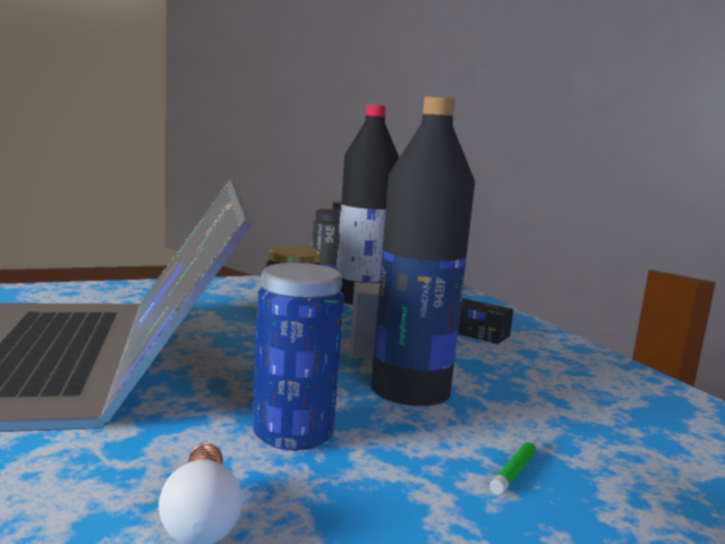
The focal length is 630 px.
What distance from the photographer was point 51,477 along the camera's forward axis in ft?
1.575

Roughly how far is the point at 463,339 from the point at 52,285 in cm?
64.5

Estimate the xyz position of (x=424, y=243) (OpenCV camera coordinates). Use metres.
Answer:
(0.060, -0.028, 0.622)

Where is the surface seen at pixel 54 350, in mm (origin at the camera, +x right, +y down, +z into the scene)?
(-342, 88, 693)

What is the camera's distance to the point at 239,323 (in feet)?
2.875

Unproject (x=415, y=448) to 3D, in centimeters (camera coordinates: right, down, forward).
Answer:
(4.8, 15.9, 57.4)

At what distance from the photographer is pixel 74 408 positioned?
56.7 cm

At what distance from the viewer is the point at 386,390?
66.8 cm

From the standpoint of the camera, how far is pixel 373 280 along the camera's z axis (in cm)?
100.2

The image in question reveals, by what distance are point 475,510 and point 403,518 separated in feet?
0.191

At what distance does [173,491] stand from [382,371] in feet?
1.001

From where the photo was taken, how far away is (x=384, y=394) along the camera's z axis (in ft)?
2.201

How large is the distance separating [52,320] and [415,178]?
504 millimetres

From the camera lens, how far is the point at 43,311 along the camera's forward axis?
2.707 ft

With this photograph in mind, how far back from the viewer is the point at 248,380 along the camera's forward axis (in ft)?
2.265

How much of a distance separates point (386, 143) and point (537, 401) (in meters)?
0.460

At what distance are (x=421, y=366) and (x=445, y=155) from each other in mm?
213

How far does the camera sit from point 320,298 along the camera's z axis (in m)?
0.524
